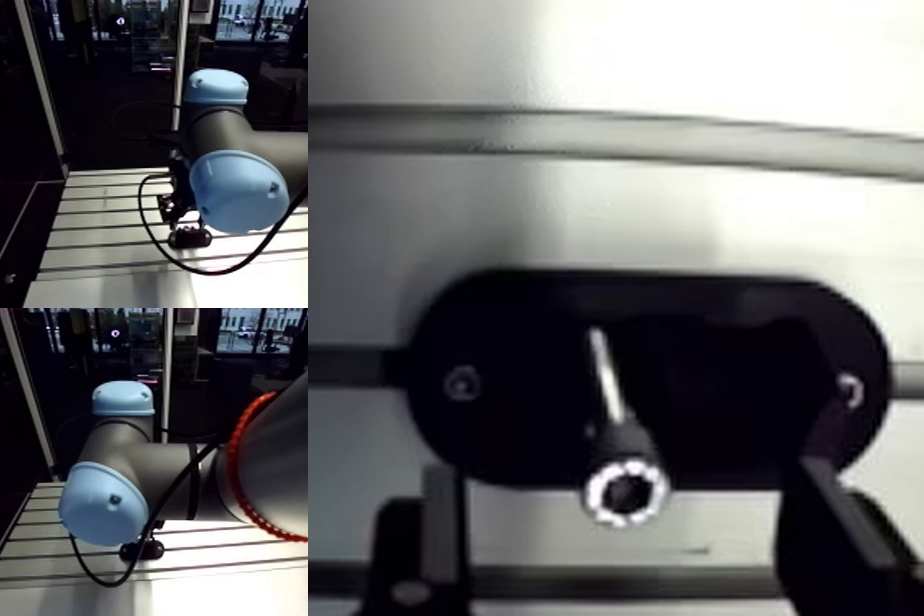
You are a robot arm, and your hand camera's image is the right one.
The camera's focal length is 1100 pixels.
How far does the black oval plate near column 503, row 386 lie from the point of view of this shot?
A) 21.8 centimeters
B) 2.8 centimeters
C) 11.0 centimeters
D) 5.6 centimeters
A
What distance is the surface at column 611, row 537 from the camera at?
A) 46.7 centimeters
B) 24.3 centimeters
B
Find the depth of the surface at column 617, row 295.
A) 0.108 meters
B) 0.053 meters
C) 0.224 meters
C
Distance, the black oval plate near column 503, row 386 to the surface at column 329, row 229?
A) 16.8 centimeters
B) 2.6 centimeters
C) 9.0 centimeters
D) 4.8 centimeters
D
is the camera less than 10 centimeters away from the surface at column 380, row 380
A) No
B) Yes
A
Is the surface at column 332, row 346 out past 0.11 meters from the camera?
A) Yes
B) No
A
